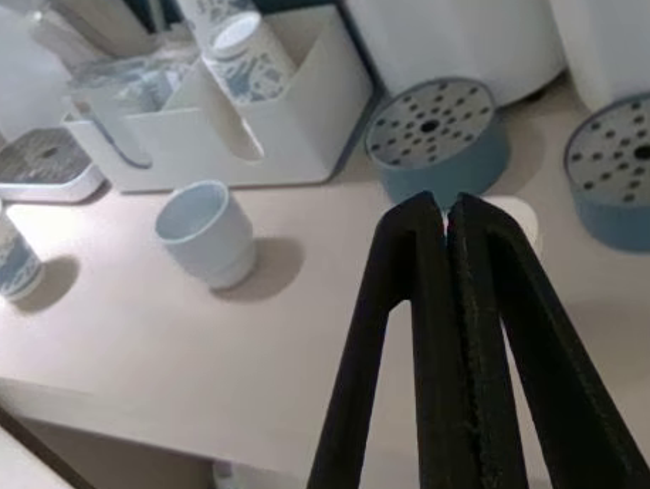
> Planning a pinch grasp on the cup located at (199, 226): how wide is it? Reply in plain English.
The width across the cup located at (199, 226) works out to 7.2 cm.
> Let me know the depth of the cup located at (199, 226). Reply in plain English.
The cup located at (199, 226) sits 83.8 cm from the camera.
